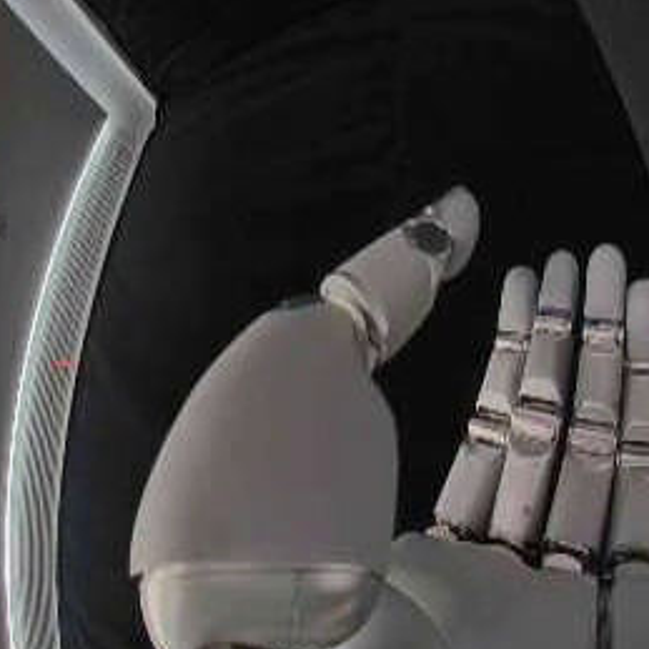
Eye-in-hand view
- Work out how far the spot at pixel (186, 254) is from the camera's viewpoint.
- about 102.9 centimetres
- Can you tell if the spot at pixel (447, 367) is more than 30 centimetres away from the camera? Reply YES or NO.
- YES
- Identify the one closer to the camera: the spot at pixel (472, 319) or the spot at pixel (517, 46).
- the spot at pixel (472, 319)
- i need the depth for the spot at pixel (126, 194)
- about 147.5 centimetres
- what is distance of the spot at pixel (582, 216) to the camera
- about 47.9 centimetres
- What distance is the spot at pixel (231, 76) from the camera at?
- about 127.4 centimetres
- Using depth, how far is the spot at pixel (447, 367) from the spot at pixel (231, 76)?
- about 128.0 centimetres
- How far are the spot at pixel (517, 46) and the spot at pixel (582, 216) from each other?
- about 44.5 centimetres
